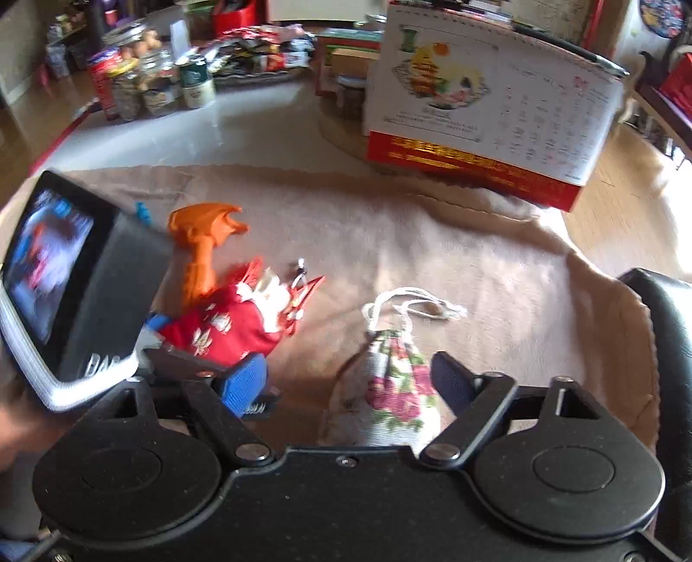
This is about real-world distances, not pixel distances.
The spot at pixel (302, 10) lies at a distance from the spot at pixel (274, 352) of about 84.7 inches.
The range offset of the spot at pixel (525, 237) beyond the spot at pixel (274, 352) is 2.6 inches.
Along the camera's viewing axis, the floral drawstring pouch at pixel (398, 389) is 7.0 inches out.
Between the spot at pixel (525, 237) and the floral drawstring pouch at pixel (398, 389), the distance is 9.5 inches.
